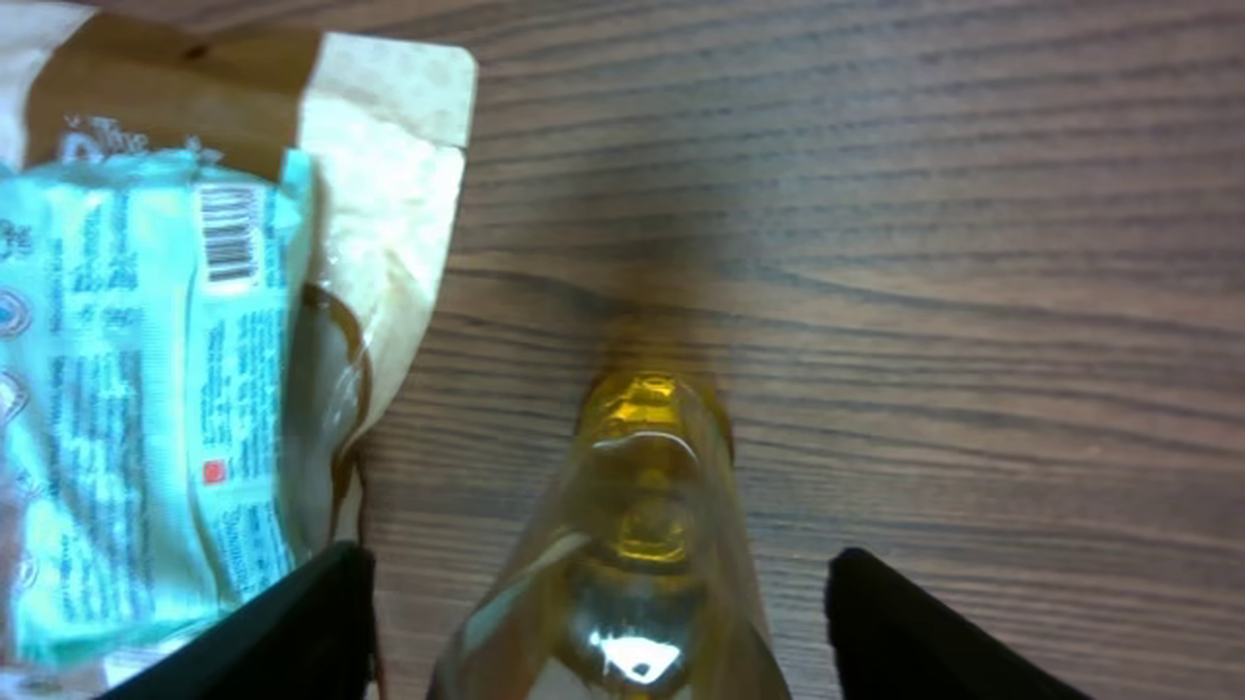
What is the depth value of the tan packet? 0.17 metres
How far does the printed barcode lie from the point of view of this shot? 0.16 metres
